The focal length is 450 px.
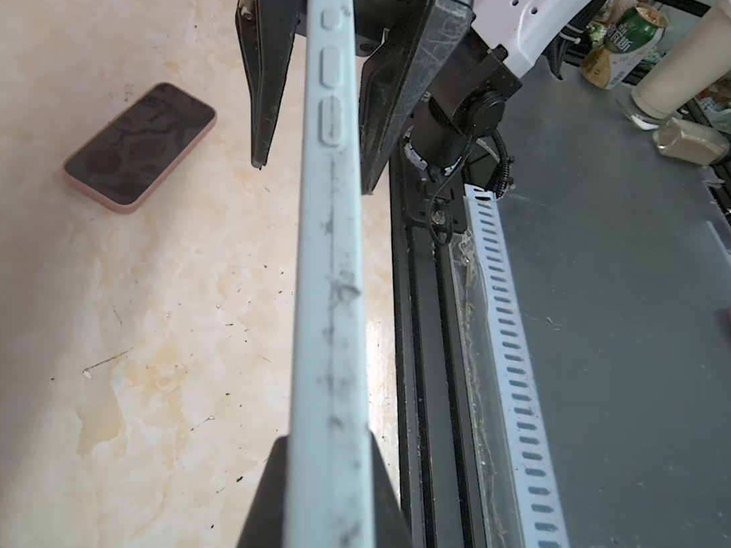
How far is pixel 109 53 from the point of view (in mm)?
436

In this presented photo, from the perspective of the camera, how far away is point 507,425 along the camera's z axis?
0.405 metres

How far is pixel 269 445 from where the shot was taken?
0.333m

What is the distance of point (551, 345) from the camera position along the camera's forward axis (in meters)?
0.462

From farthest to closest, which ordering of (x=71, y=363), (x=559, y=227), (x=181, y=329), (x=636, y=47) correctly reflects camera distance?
(x=636, y=47)
(x=559, y=227)
(x=181, y=329)
(x=71, y=363)

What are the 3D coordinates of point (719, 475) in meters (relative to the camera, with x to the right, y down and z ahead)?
(0.307, 0.160, 0.460)

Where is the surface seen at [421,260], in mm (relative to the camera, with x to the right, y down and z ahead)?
(54, -16, 456)

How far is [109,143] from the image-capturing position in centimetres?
37.9

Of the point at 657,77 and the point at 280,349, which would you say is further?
the point at 657,77

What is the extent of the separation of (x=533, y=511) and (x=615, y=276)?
27.7 cm

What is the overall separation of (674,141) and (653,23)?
0.163 m

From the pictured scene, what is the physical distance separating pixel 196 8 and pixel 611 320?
1.925 ft

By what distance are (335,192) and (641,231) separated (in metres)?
0.627

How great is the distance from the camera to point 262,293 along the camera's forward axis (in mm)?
381

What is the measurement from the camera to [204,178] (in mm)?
410

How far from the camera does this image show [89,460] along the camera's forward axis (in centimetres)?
28.7

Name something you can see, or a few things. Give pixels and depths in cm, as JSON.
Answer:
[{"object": "pink-cased phone", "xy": [141, 147], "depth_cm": 39.0}, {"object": "phone case", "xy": [329, 241], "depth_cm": 7.1}]

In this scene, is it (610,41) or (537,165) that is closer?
(537,165)
